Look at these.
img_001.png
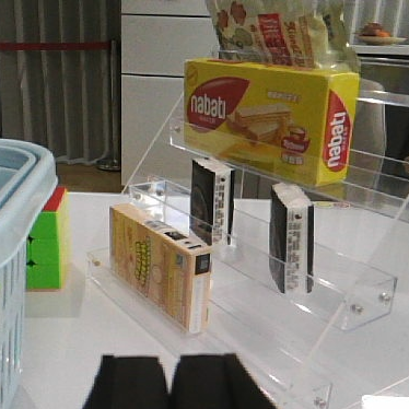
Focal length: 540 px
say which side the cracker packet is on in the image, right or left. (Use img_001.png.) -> right
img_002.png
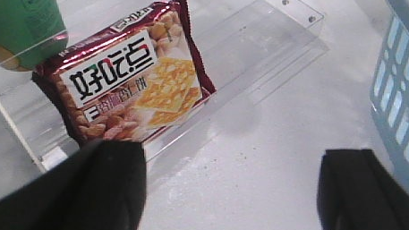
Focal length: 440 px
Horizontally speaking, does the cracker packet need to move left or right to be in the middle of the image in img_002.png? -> right
